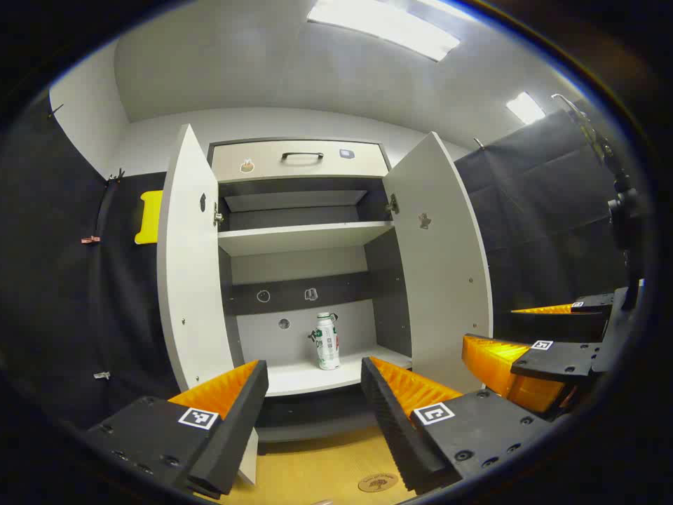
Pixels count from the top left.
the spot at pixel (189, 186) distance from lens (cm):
31
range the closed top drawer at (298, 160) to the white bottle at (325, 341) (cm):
60
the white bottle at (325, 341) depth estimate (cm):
60
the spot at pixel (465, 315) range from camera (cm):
37
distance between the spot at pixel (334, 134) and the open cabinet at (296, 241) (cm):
207
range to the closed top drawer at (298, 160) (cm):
59
